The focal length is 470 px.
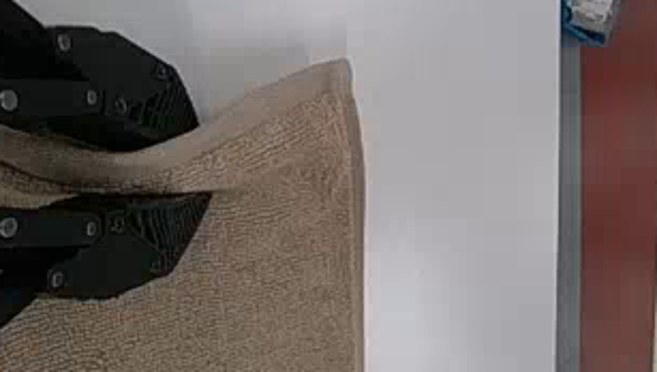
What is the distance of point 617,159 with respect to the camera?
6.606 ft

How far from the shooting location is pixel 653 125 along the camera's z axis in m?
2.17

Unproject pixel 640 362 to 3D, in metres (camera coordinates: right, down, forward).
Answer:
(1.675, 0.948, 2.413)

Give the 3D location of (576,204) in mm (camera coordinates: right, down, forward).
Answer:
(1030, 76, 1865)

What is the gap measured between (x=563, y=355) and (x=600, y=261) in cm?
45.1

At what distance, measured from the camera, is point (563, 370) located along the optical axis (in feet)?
6.51

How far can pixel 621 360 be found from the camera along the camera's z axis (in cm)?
228.1

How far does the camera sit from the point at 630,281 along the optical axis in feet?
7.31

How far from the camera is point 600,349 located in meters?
2.14

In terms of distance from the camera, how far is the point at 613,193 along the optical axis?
2026mm

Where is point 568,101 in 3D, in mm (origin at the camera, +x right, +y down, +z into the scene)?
(938, -331, 1742)

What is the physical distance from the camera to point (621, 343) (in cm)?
225.7

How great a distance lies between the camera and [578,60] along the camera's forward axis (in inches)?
68.77
